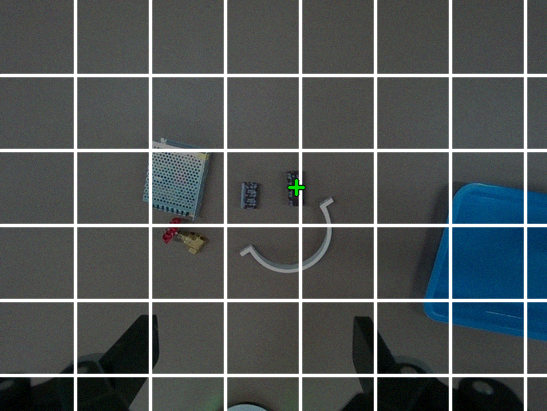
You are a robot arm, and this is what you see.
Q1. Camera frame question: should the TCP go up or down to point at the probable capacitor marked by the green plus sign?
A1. up

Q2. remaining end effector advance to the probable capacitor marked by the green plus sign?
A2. 43.3 cm

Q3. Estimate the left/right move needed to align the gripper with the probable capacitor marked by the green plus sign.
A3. 4.6 cm right

